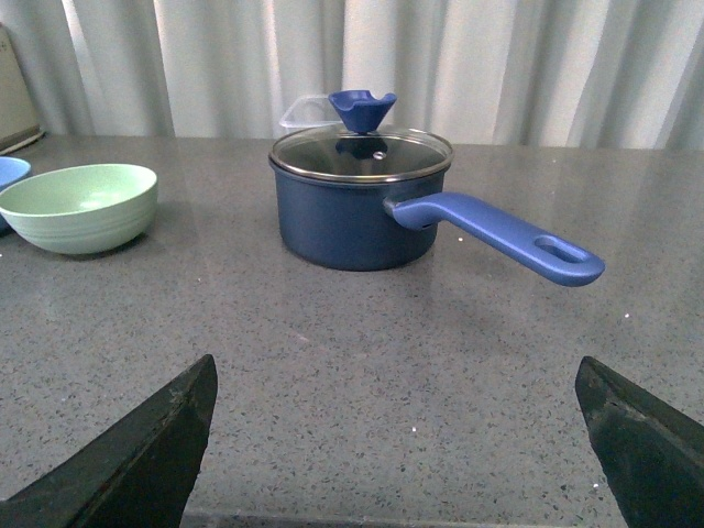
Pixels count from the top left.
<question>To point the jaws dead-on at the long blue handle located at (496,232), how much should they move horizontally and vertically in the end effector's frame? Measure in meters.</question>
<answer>right by 0.075 m, down by 0.039 m</answer>
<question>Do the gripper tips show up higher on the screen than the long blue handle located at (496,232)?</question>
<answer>no</answer>
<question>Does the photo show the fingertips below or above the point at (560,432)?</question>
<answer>above</answer>
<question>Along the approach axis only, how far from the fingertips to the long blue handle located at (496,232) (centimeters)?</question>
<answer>15.5 cm</answer>
